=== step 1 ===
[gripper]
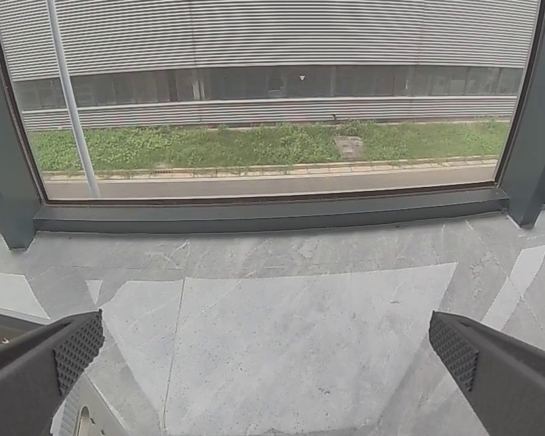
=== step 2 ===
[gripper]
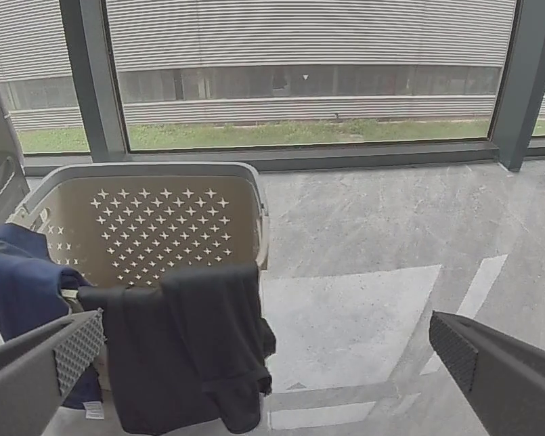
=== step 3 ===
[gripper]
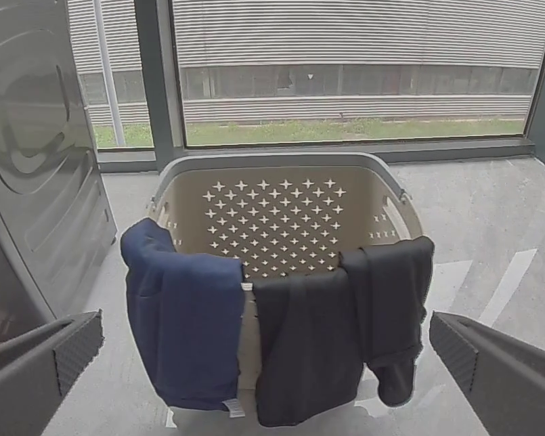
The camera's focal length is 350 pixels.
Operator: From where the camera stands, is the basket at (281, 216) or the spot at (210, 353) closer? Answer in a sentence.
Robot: Comparing the basket at (281, 216) with the spot at (210, 353), the nearer to the camera is the spot at (210, 353).
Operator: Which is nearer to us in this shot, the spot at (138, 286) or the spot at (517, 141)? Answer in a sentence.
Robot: Of the spot at (138, 286) and the spot at (517, 141), the lower depth value goes to the spot at (138, 286).
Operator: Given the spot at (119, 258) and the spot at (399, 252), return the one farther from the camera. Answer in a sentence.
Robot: Of the pair the spot at (119, 258) and the spot at (399, 252), the one farther out is the spot at (119, 258).
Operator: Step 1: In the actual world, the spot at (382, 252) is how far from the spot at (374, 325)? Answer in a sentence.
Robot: distance from the spot at (382, 252) to the spot at (374, 325) is roughly 22.8 centimeters
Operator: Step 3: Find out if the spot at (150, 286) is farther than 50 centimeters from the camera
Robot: No
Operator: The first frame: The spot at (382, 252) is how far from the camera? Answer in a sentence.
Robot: The spot at (382, 252) sits 90.8 centimeters from the camera.
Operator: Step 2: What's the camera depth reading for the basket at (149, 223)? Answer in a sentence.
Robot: The basket at (149, 223) has a depth from the camera of 64.4 centimeters.
